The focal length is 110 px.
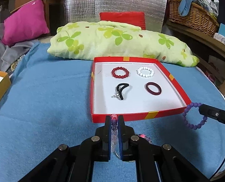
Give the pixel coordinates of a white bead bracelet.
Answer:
[145, 72]

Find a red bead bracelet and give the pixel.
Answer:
[120,73]

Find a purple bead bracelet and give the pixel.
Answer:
(193, 115)

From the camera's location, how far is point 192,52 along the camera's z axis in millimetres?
747

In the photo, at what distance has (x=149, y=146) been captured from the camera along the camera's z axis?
6.8 cm

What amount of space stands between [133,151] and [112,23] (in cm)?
82.5

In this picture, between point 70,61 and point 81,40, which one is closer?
point 81,40

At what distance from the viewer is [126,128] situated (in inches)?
3.65

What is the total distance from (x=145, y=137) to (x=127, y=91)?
13.6cm

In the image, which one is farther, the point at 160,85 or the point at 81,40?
the point at 81,40

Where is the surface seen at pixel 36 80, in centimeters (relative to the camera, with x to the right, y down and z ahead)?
(-28.3, -4.0, 31.3)

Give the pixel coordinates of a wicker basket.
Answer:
(192, 12)

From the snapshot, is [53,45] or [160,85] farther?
[53,45]

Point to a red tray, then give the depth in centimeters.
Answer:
[175,83], 30.2 centimeters

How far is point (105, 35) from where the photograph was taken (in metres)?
0.387

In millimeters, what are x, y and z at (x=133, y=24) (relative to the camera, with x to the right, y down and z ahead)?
(186, -593, 782)

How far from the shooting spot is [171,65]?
0.454m

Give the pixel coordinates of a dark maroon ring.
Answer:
[153,89]

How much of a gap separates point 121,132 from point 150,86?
0.250 meters

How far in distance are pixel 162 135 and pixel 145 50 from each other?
13.69 inches

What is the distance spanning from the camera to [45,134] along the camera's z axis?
17.8 cm

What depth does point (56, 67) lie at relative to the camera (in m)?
0.380

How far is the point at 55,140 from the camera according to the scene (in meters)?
0.172
